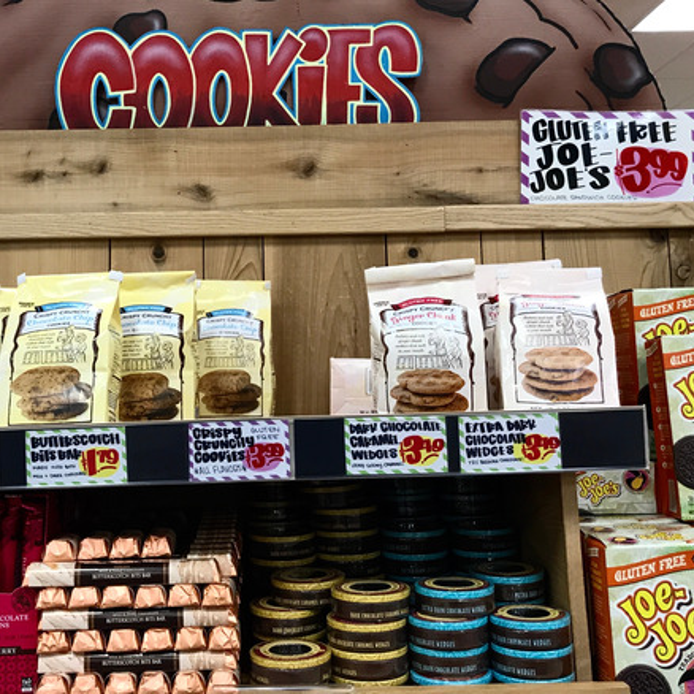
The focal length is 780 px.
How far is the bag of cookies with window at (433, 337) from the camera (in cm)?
137.1
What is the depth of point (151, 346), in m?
1.432
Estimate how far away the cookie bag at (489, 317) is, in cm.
144.5
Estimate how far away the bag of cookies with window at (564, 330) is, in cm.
132.1
